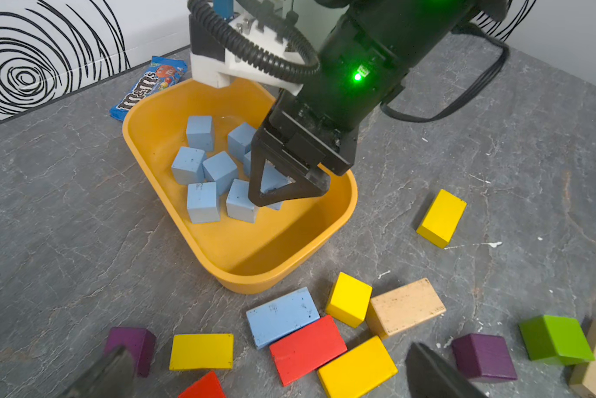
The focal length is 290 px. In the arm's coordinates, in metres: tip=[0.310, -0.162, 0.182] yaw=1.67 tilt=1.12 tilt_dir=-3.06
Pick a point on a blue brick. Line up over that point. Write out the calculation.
Blue brick: at (282, 323)
Going straight down, the gripper lands at: (260, 392)
Error right in the image: about 0.019 m
Error up in the image: about 0.046 m
Image right, in the arm's axes = (cos(yaw), sin(yaw)) = (cos(1.67), sin(1.67)) = (-0.099, 0.995)
Image up, in the arm's axes = (-sin(yaw), cos(yaw)) = (-0.995, -0.099)
Move = error right * image right + error up * image up = 0.019 * (-0.099, 0.995) + 0.046 * (-0.995, -0.099) = (-0.048, 0.014) m
New position = tip + move = (0.310, -0.162) + (-0.048, 0.014) = (0.262, -0.148) m
Length of the move = sqrt((-0.048)^2 + 0.014^2) = 0.050 m
Lined up to begin with (within 0.02 m)? 0.050 >= 0.02, so no
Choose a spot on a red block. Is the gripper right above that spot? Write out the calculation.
Red block: at (307, 348)
Going straight down, the gripper lands at: (260, 392)
Error right in the image: about 0.039 m
Error up in the image: about 0.028 m
Image right, in the arm's axes = (cos(yaw), sin(yaw)) = (cos(1.67), sin(1.67)) = (-0.099, 0.995)
Image up, in the arm's axes = (-sin(yaw), cos(yaw)) = (-0.995, -0.099)
Move = error right * image right + error up * image up = 0.039 * (-0.099, 0.995) + 0.028 * (-0.995, -0.099) = (-0.032, 0.036) m
New position = tip + move = (0.310, -0.162) + (-0.032, 0.036) = (0.278, -0.126) m
Length of the move = sqrt((-0.032)^2 + 0.036^2) = 0.048 m
Lined up (within 0.02 m)? 0.048 >= 0.02, so no
